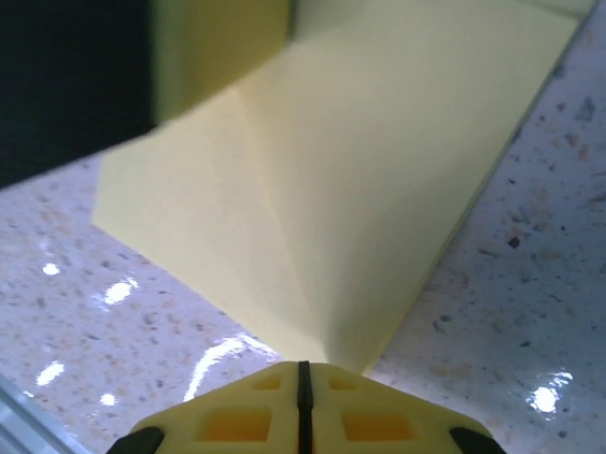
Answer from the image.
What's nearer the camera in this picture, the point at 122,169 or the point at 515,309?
point at 515,309
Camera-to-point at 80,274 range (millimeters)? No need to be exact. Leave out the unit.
147
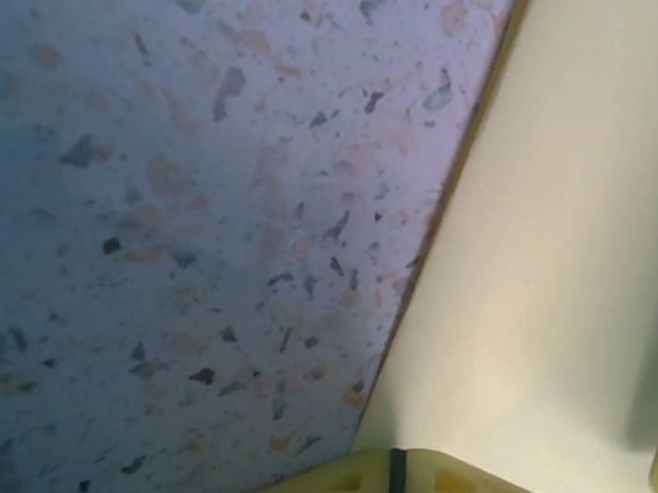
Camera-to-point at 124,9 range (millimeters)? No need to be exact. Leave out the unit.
52
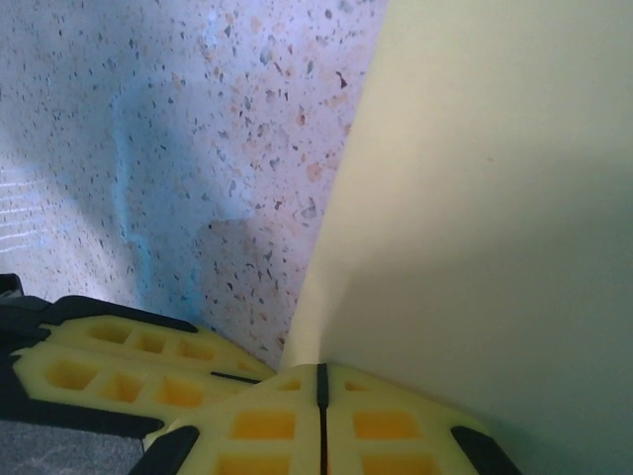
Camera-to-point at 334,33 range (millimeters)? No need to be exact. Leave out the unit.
72
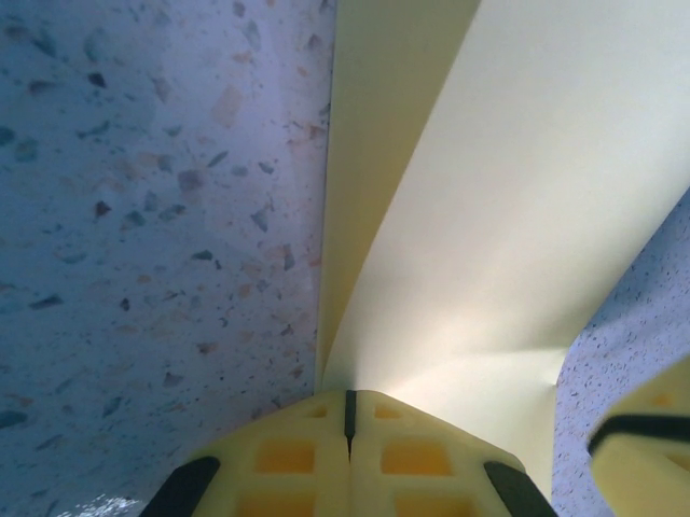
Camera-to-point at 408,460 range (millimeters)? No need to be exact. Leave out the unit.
72
